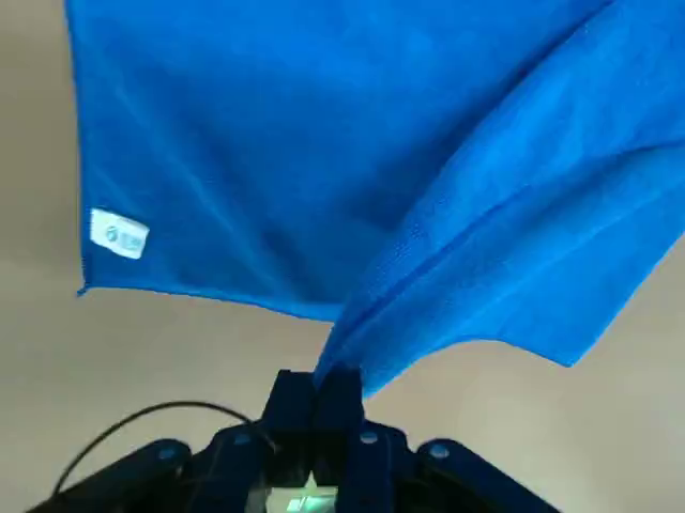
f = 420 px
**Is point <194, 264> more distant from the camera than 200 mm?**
Yes.

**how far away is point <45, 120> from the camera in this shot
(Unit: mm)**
217 mm.

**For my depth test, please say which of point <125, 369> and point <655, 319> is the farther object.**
Point <655, 319>.

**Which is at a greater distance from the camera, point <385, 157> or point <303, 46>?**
Point <385, 157>.

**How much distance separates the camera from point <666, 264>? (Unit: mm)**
336 mm.

